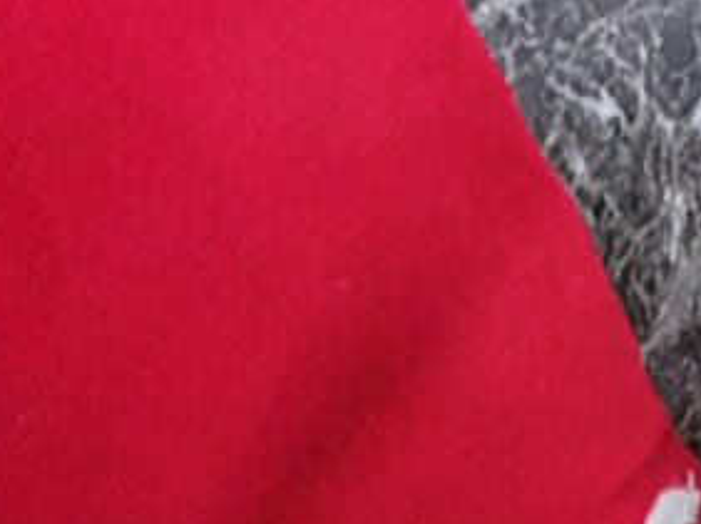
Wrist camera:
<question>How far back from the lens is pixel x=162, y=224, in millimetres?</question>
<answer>69</answer>
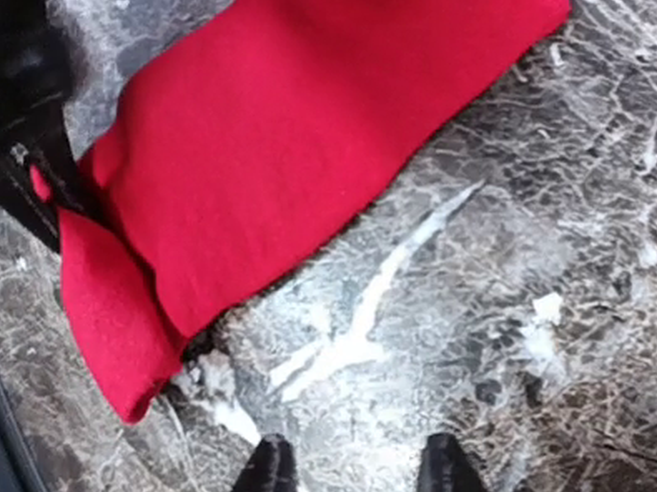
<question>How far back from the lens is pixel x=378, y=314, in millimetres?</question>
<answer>132</answer>
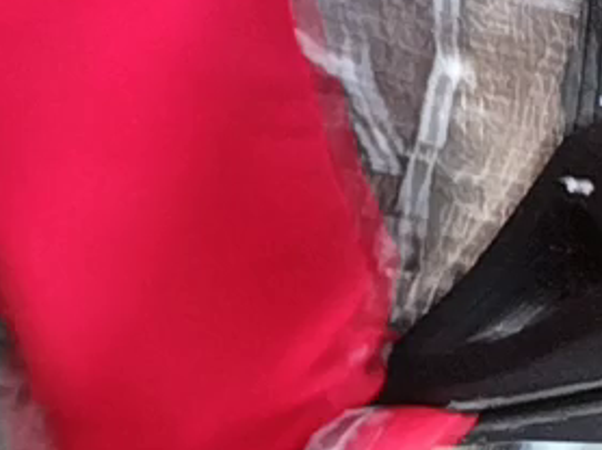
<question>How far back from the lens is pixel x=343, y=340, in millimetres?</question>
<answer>139</answer>
